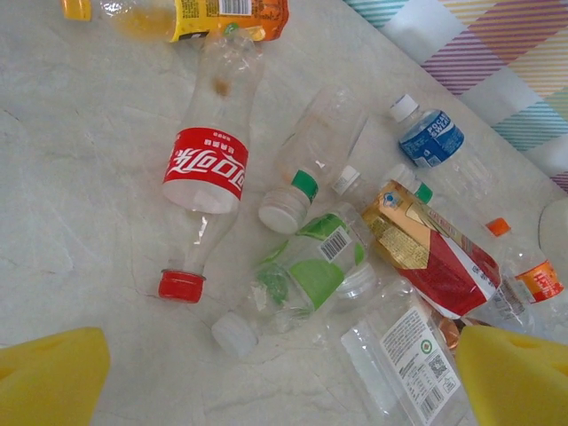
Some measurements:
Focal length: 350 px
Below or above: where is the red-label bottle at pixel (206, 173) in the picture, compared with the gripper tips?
above
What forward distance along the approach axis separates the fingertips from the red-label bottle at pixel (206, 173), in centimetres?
17.1 cm
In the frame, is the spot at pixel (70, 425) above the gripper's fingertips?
no
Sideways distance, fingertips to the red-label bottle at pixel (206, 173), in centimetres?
left by 5.3 cm
